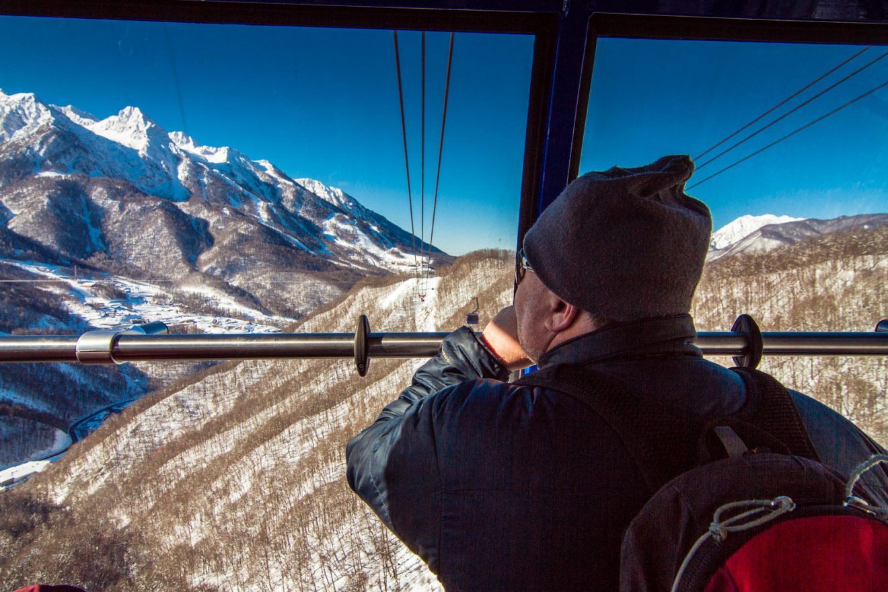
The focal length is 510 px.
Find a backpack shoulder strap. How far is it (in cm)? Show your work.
Position in the image: (630, 420)
Endpoints: (546, 368), (695, 464)
Span in the image = sqrt((695 - 546)**2 + (464 - 368)**2) = 177 px
Physical span ~ 19.1 cm
Depth = focal length * physical span / span in the image = 510 * 19.1 / 177 = 55.0 cm
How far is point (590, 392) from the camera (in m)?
0.586
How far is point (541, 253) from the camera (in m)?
0.699
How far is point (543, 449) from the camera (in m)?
0.567
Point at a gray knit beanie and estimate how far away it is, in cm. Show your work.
Position in the image: (623, 241)
Endpoints: (531, 266), (710, 217)
Span in the image = sqrt((710 - 531)**2 + (266 - 217)**2) = 186 px
Physical span ~ 23.2 cm
Depth = focal length * physical span / span in the image = 510 * 23.2 / 186 = 63.6 cm
